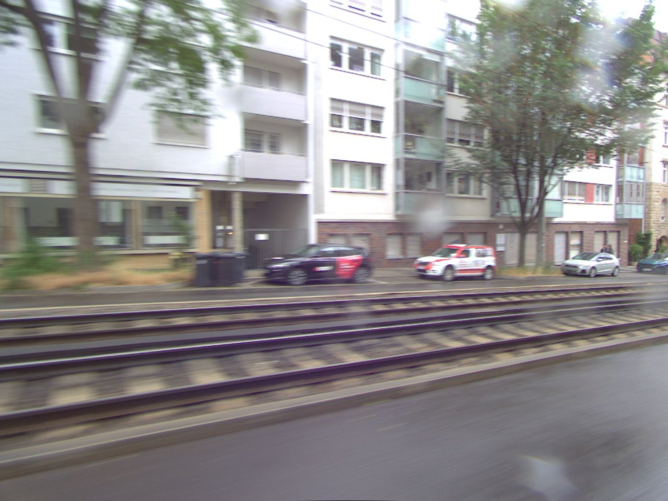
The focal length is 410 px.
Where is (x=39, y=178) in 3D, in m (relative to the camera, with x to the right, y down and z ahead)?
(-10.20, -2.39, 14.72)

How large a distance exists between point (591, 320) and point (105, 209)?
2504 centimetres

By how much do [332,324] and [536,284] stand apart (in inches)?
413

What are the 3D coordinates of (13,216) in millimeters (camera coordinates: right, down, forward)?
(-10954, -1104, 14558)

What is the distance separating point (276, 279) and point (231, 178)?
5293 mm

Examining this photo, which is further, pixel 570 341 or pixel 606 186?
pixel 606 186

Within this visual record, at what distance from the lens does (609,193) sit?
3230cm

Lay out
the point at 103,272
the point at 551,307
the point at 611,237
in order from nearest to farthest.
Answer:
the point at 551,307 < the point at 103,272 < the point at 611,237

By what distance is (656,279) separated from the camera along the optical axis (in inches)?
699

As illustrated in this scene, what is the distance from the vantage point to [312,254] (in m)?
14.8

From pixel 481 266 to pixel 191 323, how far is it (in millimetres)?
15461

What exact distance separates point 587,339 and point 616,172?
109 feet

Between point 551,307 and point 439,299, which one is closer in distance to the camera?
point 551,307

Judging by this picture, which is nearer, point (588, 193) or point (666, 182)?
point (588, 193)

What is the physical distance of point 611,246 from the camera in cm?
2924

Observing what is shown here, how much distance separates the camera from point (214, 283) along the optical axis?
44.3 feet

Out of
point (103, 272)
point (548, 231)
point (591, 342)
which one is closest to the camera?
point (591, 342)

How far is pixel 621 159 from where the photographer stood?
31753mm

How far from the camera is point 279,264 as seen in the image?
47.0ft

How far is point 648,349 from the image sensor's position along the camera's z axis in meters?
6.21

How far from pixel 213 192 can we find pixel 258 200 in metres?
2.94

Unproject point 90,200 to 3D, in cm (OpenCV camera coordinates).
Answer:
(-693, -137, 1206)

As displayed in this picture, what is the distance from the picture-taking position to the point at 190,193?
17.2m
